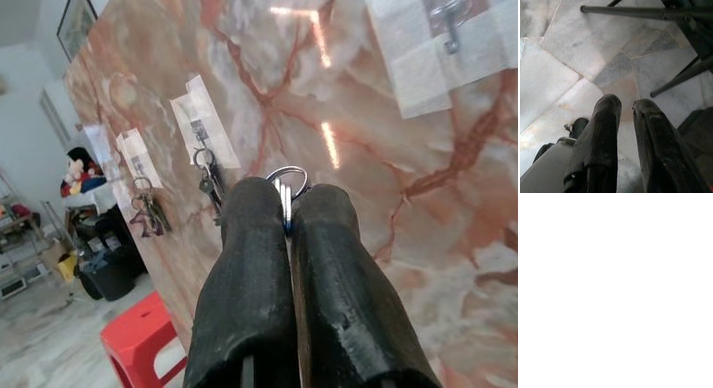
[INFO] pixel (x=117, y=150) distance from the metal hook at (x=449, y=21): 601 millimeters
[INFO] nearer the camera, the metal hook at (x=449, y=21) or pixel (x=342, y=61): the metal hook at (x=449, y=21)
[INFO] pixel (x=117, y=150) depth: 676 millimeters
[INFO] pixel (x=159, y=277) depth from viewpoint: 786 millimeters
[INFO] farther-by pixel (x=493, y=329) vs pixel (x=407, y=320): 212 millimeters
